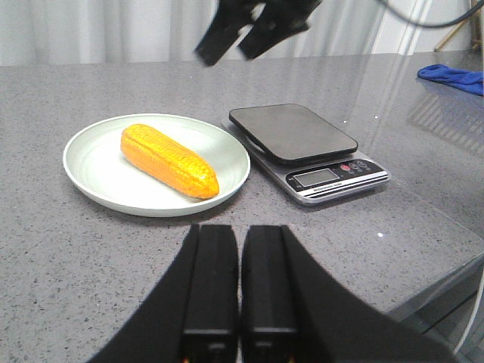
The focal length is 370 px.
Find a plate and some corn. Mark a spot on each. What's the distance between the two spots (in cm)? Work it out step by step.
Plate: pixel (96, 166), depth: about 40.4 cm
Corn: pixel (147, 147), depth: about 38.9 cm
Gap in the image plane: about 6.2 cm
Depth gap = 40.4 - 38.9 = 1.5 cm
Straight-line distance = sqrt(gap in the image plane^2 + depth gap^2) = sqrt(6.2^2 + 1.5^2) = 6.4 cm
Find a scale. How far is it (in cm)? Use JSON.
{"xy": [314, 162], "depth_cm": 44.7}
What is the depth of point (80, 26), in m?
0.66
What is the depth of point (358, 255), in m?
0.35
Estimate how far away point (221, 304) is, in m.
0.08
